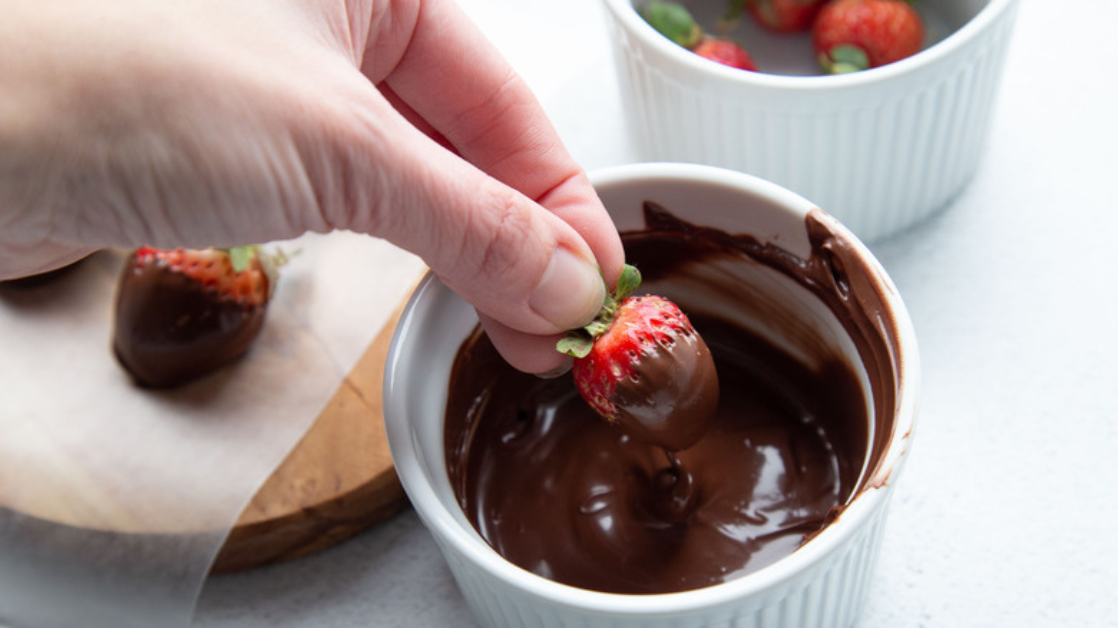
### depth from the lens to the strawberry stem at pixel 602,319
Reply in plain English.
From where the picture was taken, the strawberry stem at pixel 602,319 is about 31.0 centimetres away.

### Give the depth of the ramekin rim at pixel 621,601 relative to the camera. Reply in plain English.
The depth of the ramekin rim at pixel 621,601 is 27.7 centimetres.

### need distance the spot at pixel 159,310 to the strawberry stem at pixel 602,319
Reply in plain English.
The straight-line distance between the spot at pixel 159,310 and the strawberry stem at pixel 602,319 is 10.9 centimetres.

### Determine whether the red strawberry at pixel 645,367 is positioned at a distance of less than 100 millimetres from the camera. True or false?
False.

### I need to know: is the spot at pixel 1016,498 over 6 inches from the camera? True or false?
True.

